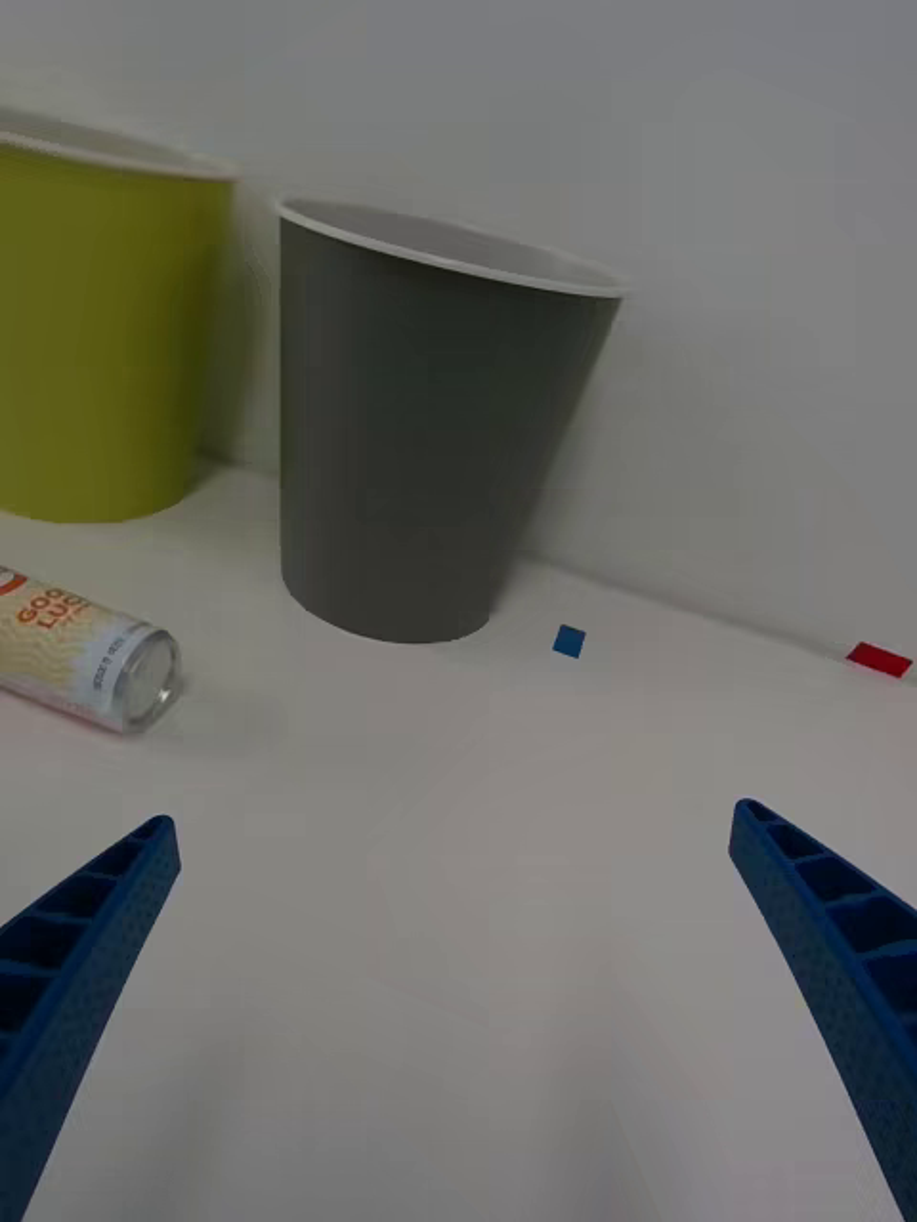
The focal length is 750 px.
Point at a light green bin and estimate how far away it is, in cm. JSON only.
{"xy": [98, 344], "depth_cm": 44.7}
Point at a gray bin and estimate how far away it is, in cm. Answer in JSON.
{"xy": [421, 461], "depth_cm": 40.4}
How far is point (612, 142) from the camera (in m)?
0.463
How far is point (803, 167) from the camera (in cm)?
44.5
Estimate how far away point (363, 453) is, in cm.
40.6
